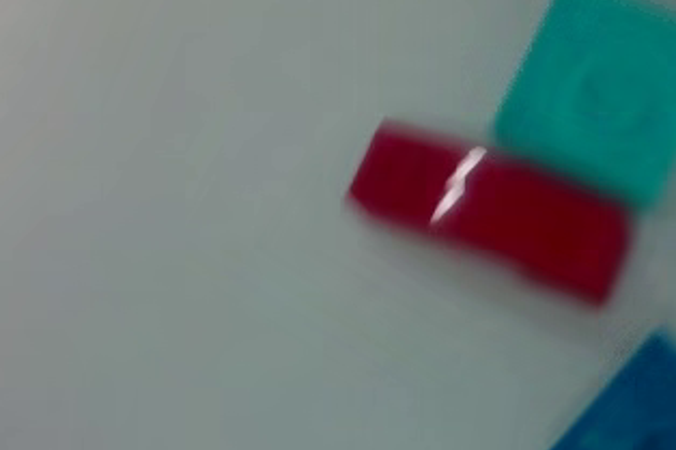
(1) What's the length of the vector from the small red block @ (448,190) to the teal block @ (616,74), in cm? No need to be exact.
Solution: It's about 4 cm.
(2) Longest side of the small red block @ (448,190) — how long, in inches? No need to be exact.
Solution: It measures roughly 2 in.
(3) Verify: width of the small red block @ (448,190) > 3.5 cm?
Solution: No.
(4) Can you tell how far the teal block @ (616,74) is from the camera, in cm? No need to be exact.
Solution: I'd say 23 cm.
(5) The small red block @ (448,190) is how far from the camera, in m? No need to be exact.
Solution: Around 0.23 m.
